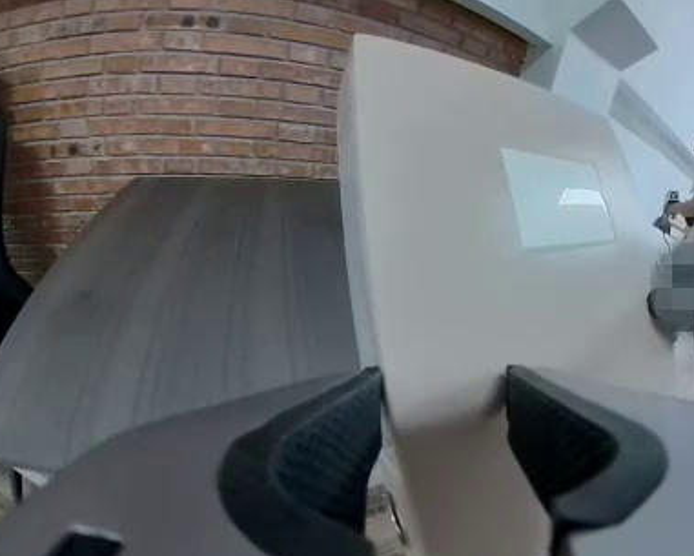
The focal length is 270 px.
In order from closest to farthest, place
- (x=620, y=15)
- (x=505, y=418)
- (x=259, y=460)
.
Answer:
(x=259, y=460) → (x=505, y=418) → (x=620, y=15)

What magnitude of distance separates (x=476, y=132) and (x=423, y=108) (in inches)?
1.09

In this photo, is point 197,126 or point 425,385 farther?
point 197,126

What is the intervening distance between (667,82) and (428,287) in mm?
2111

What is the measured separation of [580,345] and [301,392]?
121mm

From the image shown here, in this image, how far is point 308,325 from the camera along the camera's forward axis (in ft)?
1.404

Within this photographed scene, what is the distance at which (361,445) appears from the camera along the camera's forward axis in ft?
0.283

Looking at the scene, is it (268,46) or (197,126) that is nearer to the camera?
(268,46)

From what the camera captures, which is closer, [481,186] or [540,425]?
[540,425]

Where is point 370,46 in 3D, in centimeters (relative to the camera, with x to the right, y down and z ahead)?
(0.4, -11.0, 10.6)

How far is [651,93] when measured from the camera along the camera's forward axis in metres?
0.644

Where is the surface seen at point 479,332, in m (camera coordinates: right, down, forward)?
(0.050, 0.023, 0.097)

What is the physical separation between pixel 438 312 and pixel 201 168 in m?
0.956

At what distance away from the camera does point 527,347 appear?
97 mm

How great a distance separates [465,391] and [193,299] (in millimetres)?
449

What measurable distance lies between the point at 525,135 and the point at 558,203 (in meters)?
0.041

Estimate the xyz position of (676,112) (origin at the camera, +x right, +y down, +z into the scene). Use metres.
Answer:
(2.066, -1.046, 0.710)

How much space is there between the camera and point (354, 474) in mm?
83

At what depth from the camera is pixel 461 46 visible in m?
0.677

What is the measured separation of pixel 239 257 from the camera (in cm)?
54.4

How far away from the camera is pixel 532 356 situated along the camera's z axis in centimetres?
9.7

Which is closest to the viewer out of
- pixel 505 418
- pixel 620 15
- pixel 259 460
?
pixel 259 460

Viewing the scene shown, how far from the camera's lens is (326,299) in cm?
47.3
